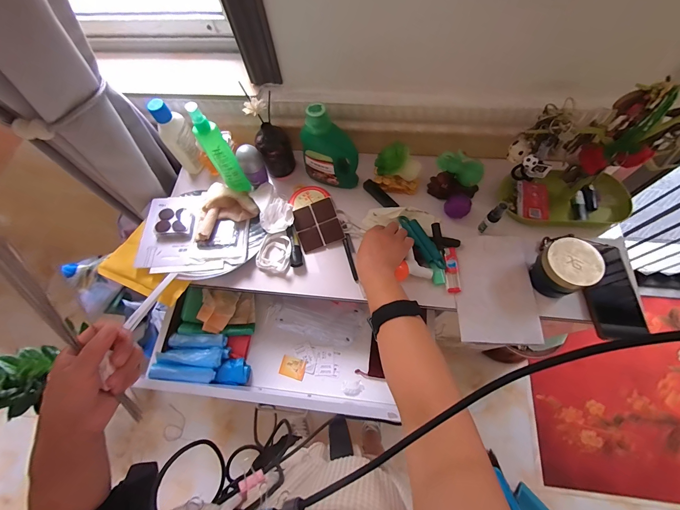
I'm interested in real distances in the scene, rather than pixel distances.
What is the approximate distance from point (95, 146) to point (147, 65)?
8.97 inches

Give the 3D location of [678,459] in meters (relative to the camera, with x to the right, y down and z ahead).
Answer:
(1.359, 0.820, 1.184)

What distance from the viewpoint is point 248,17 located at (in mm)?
453

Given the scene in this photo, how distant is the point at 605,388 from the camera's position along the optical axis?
1.244 m

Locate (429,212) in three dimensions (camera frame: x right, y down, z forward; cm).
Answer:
(17.7, -8.5, 58.4)

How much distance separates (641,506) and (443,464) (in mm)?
1595

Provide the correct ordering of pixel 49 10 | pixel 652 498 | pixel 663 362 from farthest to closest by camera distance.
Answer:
pixel 663 362, pixel 652 498, pixel 49 10

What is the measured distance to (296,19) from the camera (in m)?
0.469

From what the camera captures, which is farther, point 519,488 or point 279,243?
point 519,488

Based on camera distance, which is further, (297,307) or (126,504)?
(297,307)

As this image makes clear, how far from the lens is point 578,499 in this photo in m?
1.140

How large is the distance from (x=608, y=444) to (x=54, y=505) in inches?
67.31

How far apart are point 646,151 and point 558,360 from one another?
41.2cm

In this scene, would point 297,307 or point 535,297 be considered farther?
point 297,307

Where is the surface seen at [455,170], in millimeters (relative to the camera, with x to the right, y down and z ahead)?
(210, -154, 539)

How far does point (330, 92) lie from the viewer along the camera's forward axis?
576 mm

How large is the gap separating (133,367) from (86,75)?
0.423m

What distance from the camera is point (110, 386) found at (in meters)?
0.316

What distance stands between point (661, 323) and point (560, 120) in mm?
1591

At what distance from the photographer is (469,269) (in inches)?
20.89

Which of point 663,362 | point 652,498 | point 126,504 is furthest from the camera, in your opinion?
point 663,362

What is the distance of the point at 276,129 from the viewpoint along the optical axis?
55.7 centimetres

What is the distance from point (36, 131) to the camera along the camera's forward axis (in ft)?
1.434
